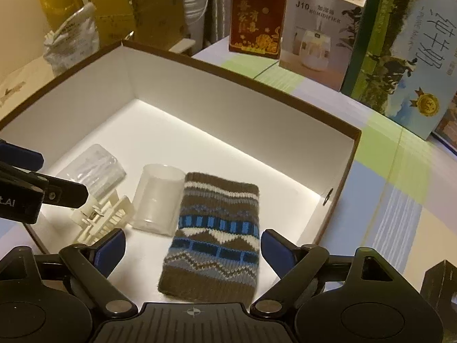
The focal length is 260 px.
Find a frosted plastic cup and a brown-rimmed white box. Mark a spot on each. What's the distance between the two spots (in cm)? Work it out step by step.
Frosted plastic cup: pixel (156, 202), depth ≈ 28.2 cm
Brown-rimmed white box: pixel (227, 74), depth ≈ 26.2 cm
Difference across the image ≈ 15.9 cm
Depth difference = 28.2 - 26.2 = 2.0 cm
Straight-line distance = √(difference across the image² + depth difference²) = √(15.9² + 2.0²) = 16.0 cm
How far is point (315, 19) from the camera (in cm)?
34.2
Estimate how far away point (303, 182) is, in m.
0.296
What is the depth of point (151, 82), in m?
0.361
